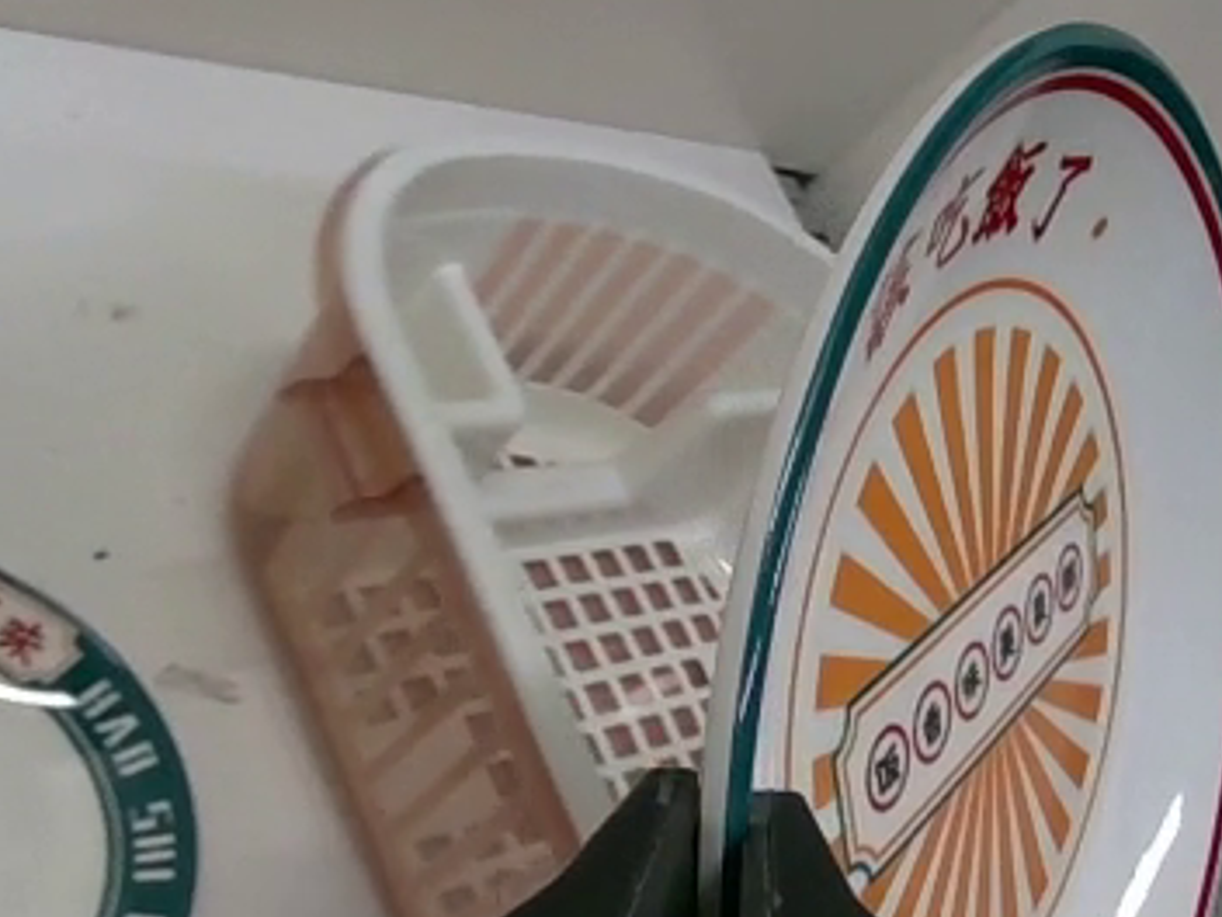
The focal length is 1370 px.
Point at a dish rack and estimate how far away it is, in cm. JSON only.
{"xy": [508, 279], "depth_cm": 57.6}
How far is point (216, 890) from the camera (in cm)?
47.8
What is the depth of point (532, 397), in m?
0.656
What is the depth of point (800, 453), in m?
0.138
